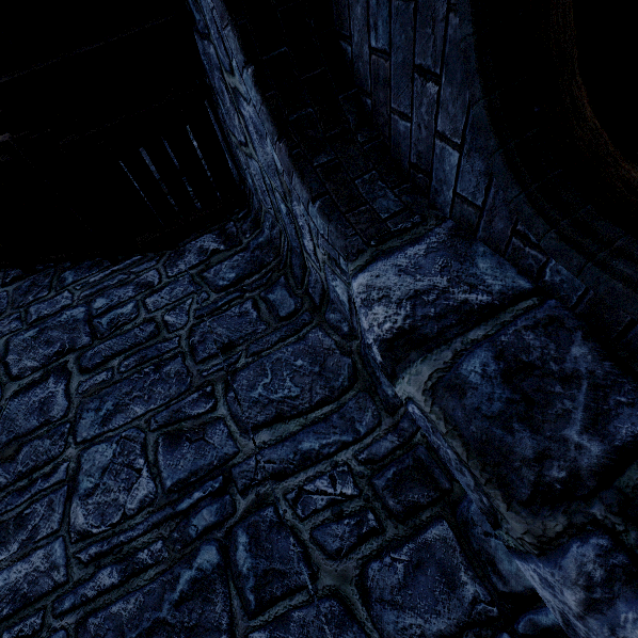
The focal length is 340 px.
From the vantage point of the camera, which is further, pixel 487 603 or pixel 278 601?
pixel 278 601

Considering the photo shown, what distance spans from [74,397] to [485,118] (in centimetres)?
428

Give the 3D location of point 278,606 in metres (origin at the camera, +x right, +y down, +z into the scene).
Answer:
(-0.28, 1.95, 2.34)

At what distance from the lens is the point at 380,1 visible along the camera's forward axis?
1.57 metres

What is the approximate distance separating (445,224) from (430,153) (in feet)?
1.23

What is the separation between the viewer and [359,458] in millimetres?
2792

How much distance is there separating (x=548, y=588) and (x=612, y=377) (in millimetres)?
764

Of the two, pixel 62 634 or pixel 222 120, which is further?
pixel 222 120

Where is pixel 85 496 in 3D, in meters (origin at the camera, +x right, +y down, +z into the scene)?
(-2.06, 1.56, 2.97)

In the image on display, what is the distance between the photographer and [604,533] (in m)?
1.05

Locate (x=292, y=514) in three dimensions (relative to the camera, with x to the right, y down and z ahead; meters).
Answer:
(-0.21, 1.50, 2.64)

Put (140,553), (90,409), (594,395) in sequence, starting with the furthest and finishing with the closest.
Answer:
(90,409) → (140,553) → (594,395)

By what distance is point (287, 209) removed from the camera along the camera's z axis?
3.09 meters

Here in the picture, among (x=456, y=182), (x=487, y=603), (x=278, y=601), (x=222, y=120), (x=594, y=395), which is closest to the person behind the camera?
(x=594, y=395)

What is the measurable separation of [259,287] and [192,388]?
4.50ft

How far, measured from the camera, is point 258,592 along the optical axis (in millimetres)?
2396

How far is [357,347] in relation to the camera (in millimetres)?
3025

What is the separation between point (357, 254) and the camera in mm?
1895

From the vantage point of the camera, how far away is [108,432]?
329 centimetres

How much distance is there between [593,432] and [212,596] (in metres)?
2.62

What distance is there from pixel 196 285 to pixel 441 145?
3369 mm

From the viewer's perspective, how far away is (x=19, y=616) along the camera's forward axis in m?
2.54
